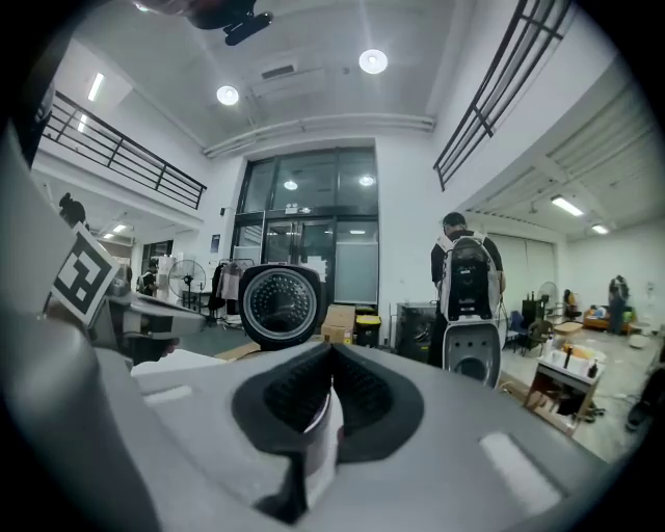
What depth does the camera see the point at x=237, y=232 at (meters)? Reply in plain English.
The point at x=237, y=232 lies at roughly 3.55 m from the camera.

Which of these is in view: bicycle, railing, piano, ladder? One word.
Railing

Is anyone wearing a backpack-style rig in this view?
Yes, the person standing right of center has one on their back.

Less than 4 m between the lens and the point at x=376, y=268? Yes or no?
yes

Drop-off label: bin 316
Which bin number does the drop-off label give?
Bin 316

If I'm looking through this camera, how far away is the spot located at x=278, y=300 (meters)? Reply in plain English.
Relative to the camera, the spot located at x=278, y=300 sits at a depth of 0.47 m.

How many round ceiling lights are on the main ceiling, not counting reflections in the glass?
Two round lights

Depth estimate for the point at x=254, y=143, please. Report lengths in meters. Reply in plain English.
The point at x=254, y=143 lies at roughly 3.22 m from the camera.

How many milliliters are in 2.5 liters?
There are 2500 milliliters in 2.5 liters.

